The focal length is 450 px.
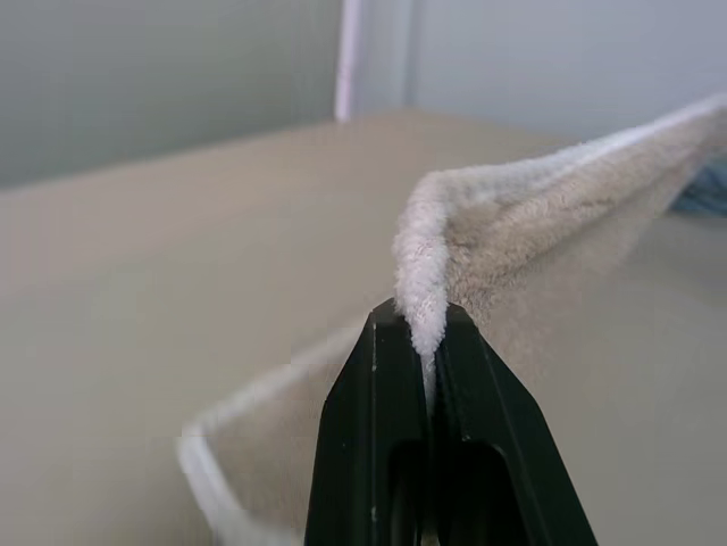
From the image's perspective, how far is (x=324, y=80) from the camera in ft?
2.75

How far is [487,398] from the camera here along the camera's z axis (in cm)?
6.5

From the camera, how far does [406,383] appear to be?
6.6cm

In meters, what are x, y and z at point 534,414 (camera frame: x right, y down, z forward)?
(0.025, 0.020, 0.065)

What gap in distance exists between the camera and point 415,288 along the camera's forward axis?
0.08 m

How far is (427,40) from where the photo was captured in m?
0.83

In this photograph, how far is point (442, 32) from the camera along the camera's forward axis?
81.7 centimetres

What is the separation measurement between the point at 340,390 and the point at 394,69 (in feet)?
3.00

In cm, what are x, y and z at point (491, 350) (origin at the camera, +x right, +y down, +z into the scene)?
(2.1, 1.2, 7.2)

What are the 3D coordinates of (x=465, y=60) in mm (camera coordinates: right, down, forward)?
(188, -396, 821)

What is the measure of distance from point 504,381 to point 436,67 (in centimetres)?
88.3

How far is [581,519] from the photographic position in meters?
0.06

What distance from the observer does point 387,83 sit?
89.1cm

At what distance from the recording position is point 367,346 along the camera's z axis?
2.87 inches
